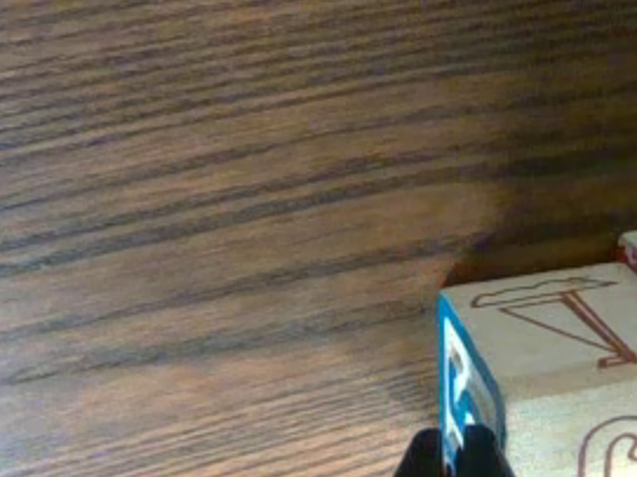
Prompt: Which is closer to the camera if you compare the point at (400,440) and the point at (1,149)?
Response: Going with the point at (1,149).

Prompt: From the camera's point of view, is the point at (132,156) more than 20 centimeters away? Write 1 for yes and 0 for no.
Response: 0

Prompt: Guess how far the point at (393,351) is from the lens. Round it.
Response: That's 12 centimeters.

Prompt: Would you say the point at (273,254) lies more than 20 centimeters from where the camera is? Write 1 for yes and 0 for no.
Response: 0

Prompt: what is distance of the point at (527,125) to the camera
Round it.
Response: Close to 11 centimeters.

